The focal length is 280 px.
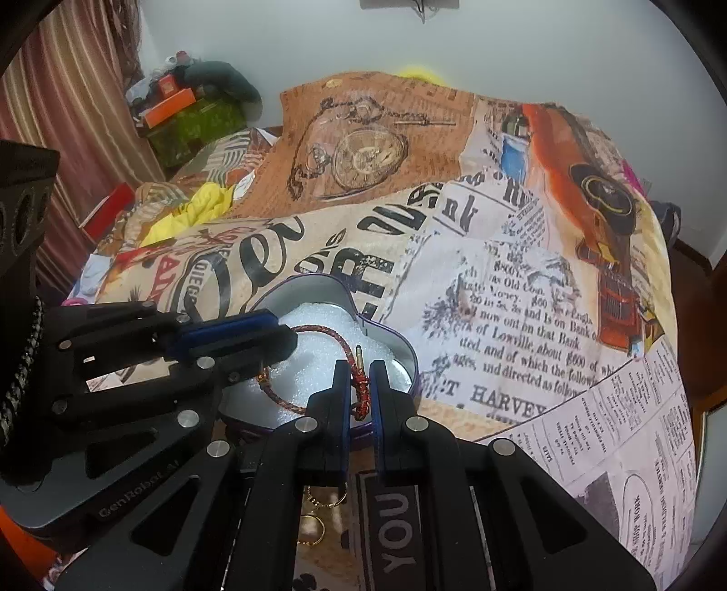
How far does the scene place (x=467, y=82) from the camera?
856 mm

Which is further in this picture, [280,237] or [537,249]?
[280,237]

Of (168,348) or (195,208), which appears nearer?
(168,348)

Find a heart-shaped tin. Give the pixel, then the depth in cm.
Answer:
(317,291), 17.0 cm

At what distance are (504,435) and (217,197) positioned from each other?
1.966 feet

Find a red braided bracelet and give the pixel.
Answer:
(345,350)

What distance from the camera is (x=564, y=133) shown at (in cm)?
36.0

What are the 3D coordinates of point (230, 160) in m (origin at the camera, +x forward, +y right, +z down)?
(0.802, -0.419, -0.473)

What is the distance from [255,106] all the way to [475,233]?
1.649 metres

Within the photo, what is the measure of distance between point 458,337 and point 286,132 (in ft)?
1.741

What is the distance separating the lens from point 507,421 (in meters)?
0.125

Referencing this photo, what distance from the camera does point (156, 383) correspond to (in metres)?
0.074

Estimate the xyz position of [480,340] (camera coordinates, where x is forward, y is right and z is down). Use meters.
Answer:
(0.155, 0.076, 0.024)

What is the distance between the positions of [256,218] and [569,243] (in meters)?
0.463

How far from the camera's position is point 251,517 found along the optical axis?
44 mm

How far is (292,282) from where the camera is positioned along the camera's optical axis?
167mm

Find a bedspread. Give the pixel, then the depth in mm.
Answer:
(500, 282), 174 mm

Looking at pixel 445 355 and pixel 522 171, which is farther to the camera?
pixel 522 171

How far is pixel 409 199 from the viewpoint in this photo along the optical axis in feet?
0.907

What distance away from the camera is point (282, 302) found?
0.166 metres
